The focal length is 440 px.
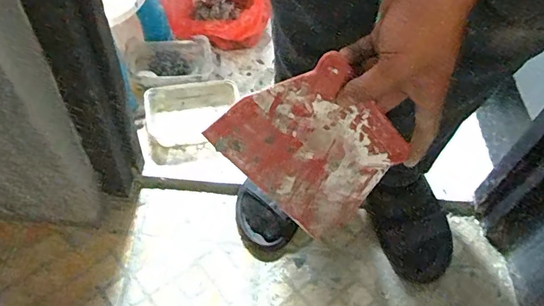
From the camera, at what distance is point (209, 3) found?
41.10 inches

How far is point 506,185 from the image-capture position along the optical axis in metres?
0.719

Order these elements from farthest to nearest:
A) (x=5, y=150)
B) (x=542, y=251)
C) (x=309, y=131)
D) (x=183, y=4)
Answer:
1. (x=183, y=4)
2. (x=542, y=251)
3. (x=5, y=150)
4. (x=309, y=131)

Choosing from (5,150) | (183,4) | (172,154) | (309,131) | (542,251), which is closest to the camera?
(309,131)

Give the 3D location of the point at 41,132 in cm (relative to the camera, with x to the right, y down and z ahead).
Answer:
(-27.6, -2.5, 52.9)

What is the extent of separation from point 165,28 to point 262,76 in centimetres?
22.9

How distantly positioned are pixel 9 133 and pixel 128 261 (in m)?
0.282

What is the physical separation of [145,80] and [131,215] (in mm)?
272

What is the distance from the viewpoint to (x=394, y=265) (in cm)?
74.5

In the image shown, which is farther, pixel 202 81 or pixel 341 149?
pixel 202 81

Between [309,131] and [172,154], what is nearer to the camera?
[309,131]

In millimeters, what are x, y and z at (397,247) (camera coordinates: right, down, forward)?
(216, 163, 760)

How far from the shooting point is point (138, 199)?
78.0cm

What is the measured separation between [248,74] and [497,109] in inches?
19.60

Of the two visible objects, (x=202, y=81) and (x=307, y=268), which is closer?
(x=307, y=268)

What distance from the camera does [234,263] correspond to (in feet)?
2.378

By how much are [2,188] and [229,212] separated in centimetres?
34.9

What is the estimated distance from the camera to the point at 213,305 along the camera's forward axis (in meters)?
0.685

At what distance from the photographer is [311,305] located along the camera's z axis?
0.688 m

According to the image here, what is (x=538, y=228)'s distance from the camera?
0.686m

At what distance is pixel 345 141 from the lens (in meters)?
0.407

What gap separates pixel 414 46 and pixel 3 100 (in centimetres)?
43.1

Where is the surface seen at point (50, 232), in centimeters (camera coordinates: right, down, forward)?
(-36.0, 12.9, 71.9)
